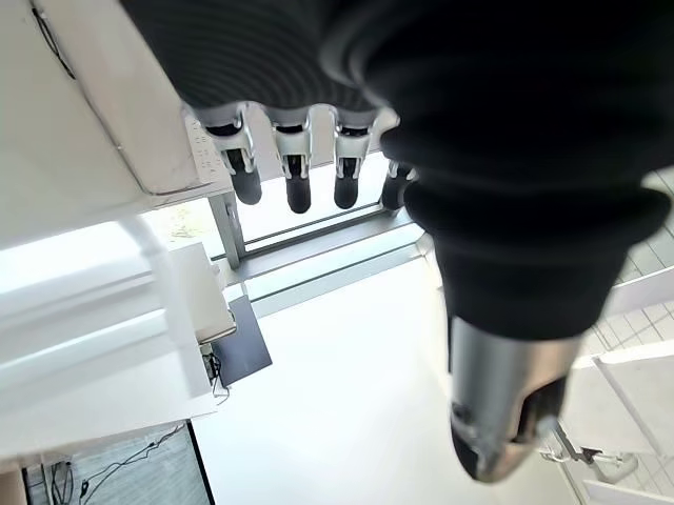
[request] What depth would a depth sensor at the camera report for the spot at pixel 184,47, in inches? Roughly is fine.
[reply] 3 inches
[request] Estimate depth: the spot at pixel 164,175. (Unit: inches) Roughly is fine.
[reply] 32 inches
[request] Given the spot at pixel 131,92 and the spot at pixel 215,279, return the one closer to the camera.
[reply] The spot at pixel 131,92
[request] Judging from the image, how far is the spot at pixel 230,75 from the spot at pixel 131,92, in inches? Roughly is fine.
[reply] 28 inches
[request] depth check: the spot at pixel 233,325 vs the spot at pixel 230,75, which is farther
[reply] The spot at pixel 233,325
